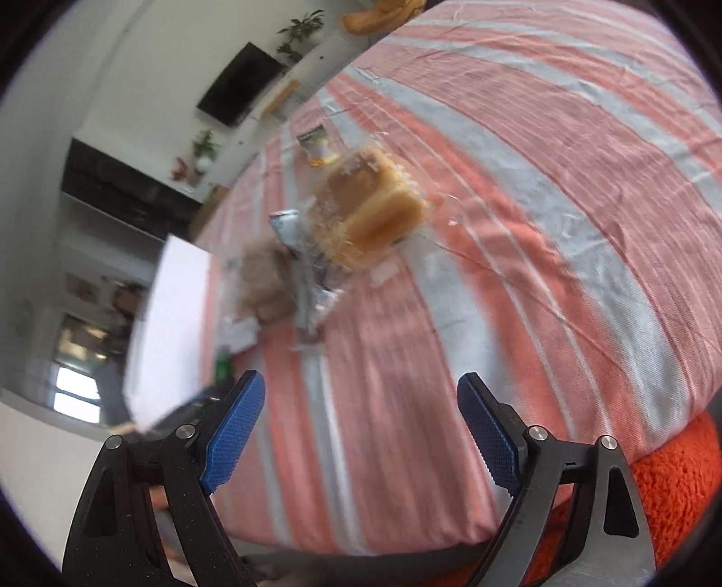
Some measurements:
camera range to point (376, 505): 146 millimeters
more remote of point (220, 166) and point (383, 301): point (220, 166)
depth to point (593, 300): 101 millimeters
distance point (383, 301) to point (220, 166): 3123 millimeters
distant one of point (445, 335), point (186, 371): point (186, 371)
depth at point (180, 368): 353 millimeters
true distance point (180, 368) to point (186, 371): 10 millimeters
